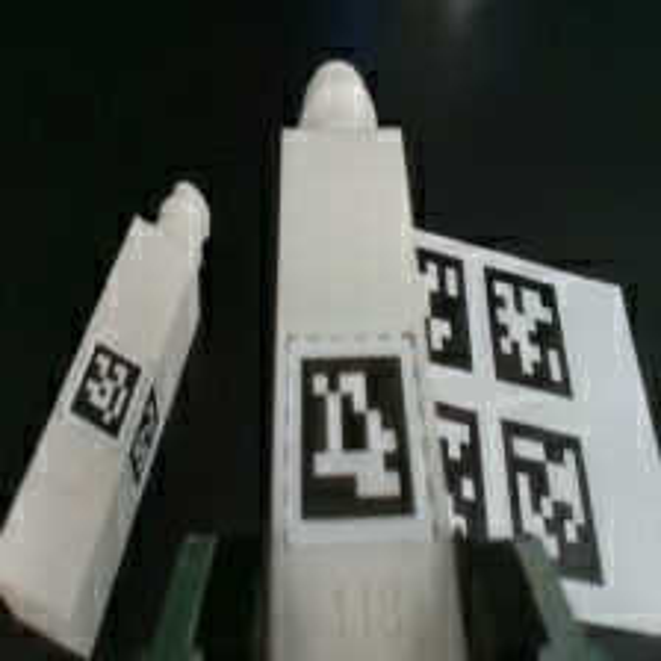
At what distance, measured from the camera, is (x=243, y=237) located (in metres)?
0.269

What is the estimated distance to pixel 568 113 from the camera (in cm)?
37.2

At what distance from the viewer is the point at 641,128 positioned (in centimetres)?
38.6

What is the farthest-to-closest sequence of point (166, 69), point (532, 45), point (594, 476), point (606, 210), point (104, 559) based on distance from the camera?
point (532, 45)
point (606, 210)
point (166, 69)
point (594, 476)
point (104, 559)

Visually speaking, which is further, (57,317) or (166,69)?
(166,69)

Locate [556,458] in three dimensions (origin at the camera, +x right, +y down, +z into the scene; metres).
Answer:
(0.122, 0.041, 0.257)

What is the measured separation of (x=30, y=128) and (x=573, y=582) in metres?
0.325

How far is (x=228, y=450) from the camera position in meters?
0.224

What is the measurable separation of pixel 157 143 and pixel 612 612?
0.287m

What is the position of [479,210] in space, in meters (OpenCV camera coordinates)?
(0.097, -0.043, 0.313)

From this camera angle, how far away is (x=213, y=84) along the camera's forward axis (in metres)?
0.308

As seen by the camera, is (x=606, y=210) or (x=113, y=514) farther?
(x=606, y=210)

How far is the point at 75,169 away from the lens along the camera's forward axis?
0.866ft

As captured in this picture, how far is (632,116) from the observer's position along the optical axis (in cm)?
39.0

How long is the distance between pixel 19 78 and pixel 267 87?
14.8 cm

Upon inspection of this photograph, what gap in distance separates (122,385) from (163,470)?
1.32 inches

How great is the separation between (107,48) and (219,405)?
0.167 meters

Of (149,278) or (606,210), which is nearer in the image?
(149,278)

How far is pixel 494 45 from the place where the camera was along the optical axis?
1.262 feet

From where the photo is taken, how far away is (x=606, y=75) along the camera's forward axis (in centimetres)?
40.3

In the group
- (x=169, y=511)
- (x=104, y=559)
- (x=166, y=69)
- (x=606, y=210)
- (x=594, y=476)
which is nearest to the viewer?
(x=104, y=559)

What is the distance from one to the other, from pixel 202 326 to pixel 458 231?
0.165 m

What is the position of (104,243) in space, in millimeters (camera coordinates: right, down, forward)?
(-124, -25, 251)
